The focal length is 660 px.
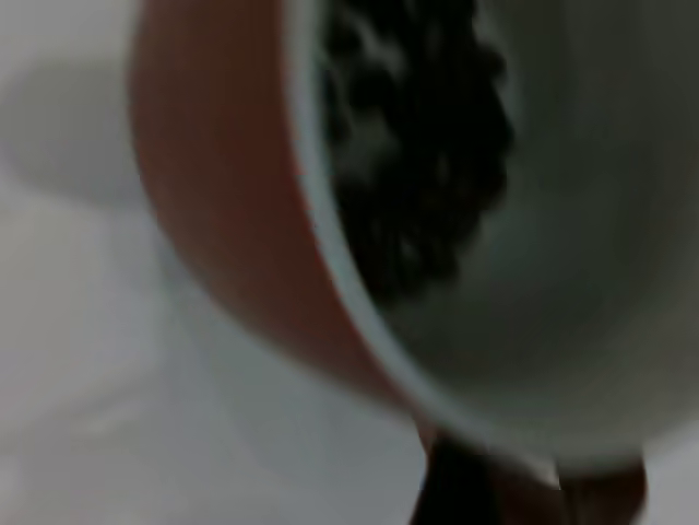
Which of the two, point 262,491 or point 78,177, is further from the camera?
point 262,491

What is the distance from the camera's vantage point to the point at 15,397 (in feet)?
0.476

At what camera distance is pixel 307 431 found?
0.176 meters

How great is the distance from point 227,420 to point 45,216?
65 millimetres

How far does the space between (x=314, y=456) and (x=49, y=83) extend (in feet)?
0.362

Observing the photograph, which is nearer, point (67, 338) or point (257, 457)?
point (67, 338)

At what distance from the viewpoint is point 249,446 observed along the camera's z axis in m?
0.170

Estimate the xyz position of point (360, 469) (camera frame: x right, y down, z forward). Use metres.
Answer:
(0.005, 0.056, 0.185)

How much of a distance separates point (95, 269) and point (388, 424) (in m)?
0.089

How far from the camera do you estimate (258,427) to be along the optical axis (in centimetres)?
17.0

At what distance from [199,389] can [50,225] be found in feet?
0.168

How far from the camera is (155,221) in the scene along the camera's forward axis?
0.150 m

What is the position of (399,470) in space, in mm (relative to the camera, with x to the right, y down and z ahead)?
(16, 58, 191)

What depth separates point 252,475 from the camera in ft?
0.564

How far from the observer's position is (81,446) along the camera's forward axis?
0.153 meters

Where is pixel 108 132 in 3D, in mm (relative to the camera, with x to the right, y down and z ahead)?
(-50, -29, 143)

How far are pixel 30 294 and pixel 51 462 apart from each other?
3.9 centimetres

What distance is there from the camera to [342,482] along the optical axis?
0.603ft

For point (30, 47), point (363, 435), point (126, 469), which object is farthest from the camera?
point (363, 435)

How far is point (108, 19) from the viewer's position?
5.50 inches

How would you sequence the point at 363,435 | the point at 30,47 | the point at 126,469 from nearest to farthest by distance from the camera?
1. the point at 30,47
2. the point at 126,469
3. the point at 363,435

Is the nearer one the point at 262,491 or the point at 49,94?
the point at 49,94
